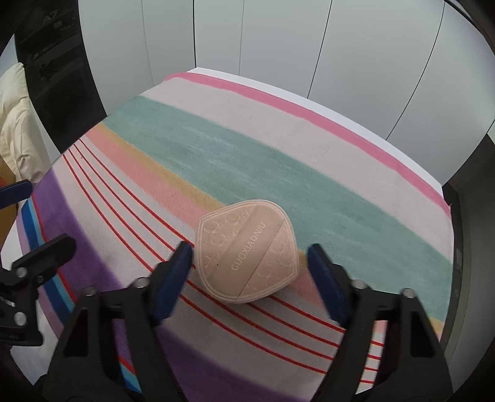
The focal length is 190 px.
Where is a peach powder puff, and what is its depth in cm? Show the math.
Pixel: (247, 256)
Edge pixels: (195, 267), (295, 236)
Size in the image = sqrt((295 - 195)**2 + (267 - 236)**2) = 105 px
True size ~ 6.2 cm
Depth = focal length * true size / size in the image = 190 * 6.2 / 105 = 11.2 cm
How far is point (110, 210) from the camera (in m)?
0.145
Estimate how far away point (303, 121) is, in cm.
23.4
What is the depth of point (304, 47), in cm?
68.1
